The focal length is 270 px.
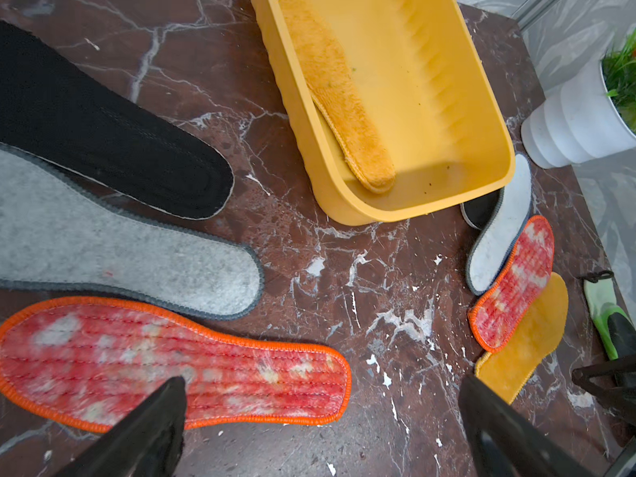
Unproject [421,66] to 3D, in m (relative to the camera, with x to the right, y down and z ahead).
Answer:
(0.142, -0.220, 0.366)

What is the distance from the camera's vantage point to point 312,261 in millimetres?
259

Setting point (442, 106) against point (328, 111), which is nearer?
point (328, 111)

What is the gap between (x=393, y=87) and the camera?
34.9 cm

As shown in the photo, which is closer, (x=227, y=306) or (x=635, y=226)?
(x=227, y=306)

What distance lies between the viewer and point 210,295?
0.704 ft

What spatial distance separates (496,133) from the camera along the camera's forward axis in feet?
1.019

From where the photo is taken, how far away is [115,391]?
0.591ft

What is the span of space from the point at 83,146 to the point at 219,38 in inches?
6.34

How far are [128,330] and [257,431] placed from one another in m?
0.118

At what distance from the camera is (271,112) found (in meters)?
0.277

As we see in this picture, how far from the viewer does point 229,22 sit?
11.06 inches

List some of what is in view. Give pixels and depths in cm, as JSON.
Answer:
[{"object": "grey felt insole", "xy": [86, 231], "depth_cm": 19.2}, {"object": "red-orange insole", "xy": [149, 364], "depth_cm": 19.1}, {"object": "black insole", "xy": [86, 123], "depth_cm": 20.5}]

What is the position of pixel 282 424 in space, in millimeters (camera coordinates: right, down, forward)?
(-28, 140, 219)

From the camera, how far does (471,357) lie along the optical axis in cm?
30.9

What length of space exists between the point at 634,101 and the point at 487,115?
20.5 centimetres

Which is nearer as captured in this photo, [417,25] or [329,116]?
[329,116]

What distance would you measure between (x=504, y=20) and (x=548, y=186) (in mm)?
332
